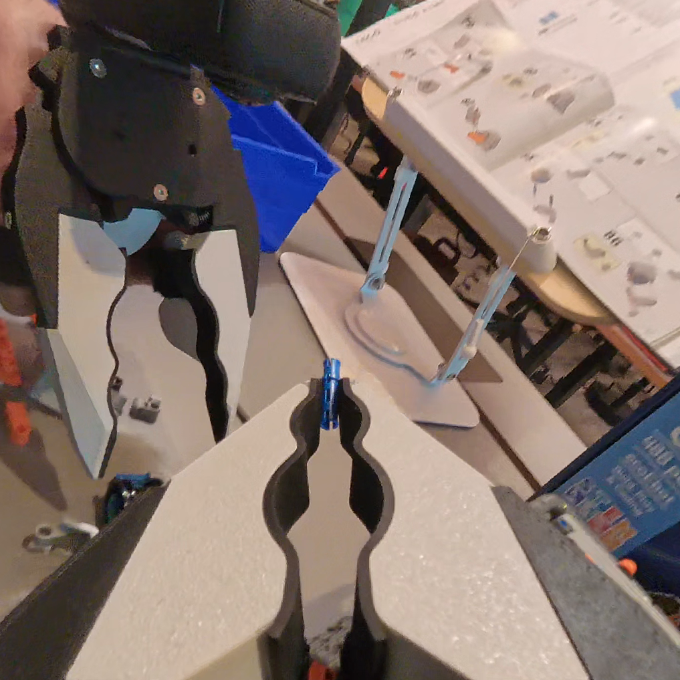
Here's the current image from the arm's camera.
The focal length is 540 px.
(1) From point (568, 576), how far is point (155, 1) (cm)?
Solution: approx 18.3 cm
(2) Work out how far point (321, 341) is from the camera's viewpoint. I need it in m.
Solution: Depth: 0.477 m.
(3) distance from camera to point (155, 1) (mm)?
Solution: Roughly 173 mm.
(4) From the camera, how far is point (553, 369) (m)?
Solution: Its depth is about 2.976 m.
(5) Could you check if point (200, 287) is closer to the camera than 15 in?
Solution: yes
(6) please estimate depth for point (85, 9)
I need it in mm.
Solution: The depth is 203 mm.
